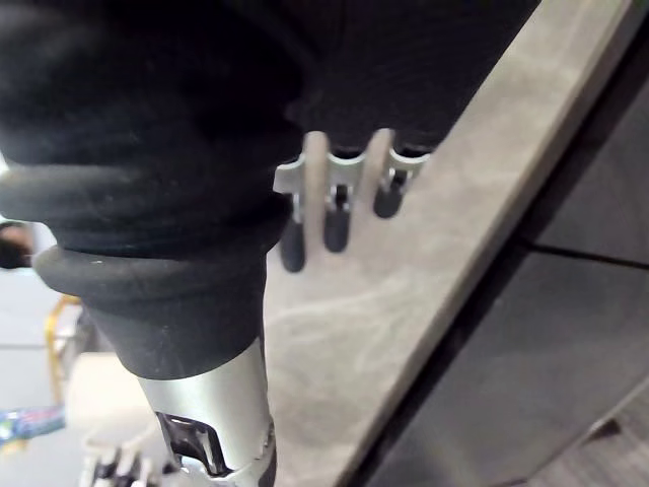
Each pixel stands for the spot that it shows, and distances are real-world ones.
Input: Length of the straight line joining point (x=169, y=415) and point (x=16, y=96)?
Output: It's about 0.080 m.
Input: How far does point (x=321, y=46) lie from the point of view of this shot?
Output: 0.057 m, roughly.
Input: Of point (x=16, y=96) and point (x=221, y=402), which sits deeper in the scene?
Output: Point (x=221, y=402) is the farther one.
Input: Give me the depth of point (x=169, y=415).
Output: The camera is 0.084 m from point (x=169, y=415).
